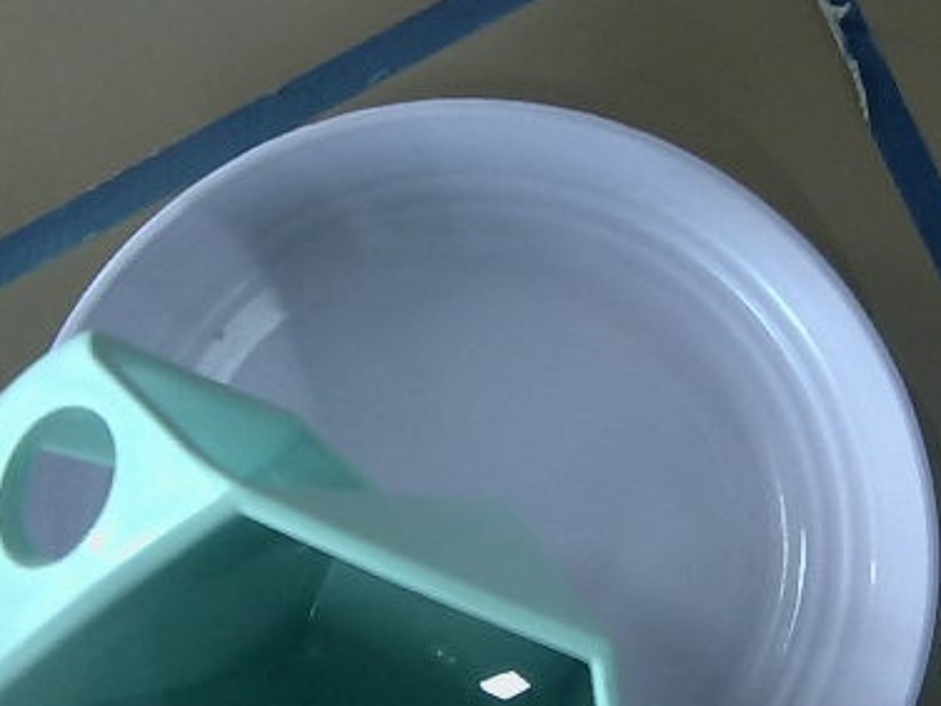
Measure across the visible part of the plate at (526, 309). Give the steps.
Actual size ≈ 17.9 cm
Edge pixels: (261, 145), (916, 684)
Apparent size = √((916 - 261)² + (684 - 145)²) = 848 px
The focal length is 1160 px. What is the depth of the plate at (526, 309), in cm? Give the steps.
Depth = focal length × actual size / apparent size = 1160 × 17.9 / 848 = 24.5 cm
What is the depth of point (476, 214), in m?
0.255
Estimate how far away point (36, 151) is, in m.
0.264
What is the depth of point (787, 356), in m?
0.255
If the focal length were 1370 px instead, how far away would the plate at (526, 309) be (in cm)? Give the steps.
Depth = focal length × actual size / apparent size = 1370 × 17.9 / 848 = 28.9 cm
